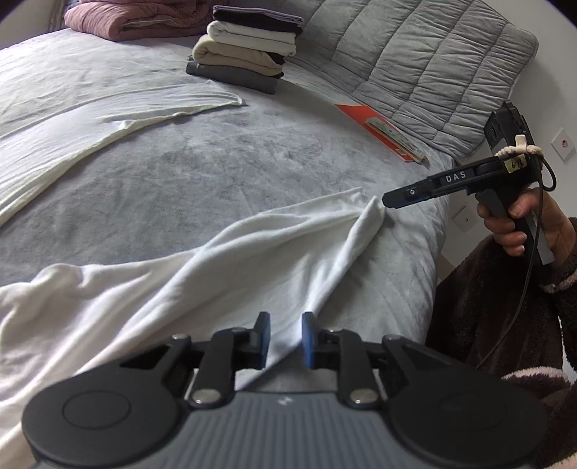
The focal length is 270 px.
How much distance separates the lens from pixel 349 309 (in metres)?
0.214

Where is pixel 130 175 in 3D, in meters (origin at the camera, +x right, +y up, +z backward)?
(-0.142, 0.073, -0.213)

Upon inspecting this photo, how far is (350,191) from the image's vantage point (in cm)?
32.0

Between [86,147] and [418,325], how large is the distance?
1.238 feet

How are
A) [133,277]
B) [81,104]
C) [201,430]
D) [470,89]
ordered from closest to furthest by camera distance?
[201,430] → [133,277] → [81,104] → [470,89]

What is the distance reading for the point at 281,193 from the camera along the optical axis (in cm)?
27.7

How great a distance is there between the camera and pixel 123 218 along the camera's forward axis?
18.6 cm

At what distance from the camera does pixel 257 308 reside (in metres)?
0.184

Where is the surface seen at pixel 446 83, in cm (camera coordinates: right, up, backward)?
(48.4, 51.1, -57.7)

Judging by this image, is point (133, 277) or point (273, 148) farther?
point (273, 148)

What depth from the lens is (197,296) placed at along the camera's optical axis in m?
0.165

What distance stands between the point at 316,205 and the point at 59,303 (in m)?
0.247

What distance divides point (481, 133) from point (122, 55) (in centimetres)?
99.9

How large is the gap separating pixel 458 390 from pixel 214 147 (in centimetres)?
30.6

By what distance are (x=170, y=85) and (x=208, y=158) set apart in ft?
0.809

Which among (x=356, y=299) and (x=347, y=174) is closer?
(x=356, y=299)

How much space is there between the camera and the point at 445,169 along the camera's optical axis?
618 millimetres

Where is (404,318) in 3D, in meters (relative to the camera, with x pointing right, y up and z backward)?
(0.113, -0.060, -0.231)

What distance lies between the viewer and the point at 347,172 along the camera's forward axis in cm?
37.7

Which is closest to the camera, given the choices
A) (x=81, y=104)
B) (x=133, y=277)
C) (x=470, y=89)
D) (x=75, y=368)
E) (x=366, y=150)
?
(x=75, y=368)

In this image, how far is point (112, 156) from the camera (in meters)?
0.218

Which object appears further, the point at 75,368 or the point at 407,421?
the point at 75,368

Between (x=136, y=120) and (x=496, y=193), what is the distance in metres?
0.421
